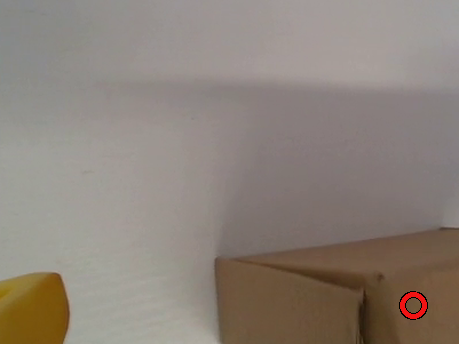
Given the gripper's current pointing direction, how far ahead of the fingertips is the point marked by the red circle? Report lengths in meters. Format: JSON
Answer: {"estimate_m": 0.031}
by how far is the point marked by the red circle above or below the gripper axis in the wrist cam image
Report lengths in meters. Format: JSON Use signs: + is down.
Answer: {"down_m": 0.037}
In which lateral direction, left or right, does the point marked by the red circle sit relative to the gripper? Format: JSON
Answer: {"estimate": "right"}
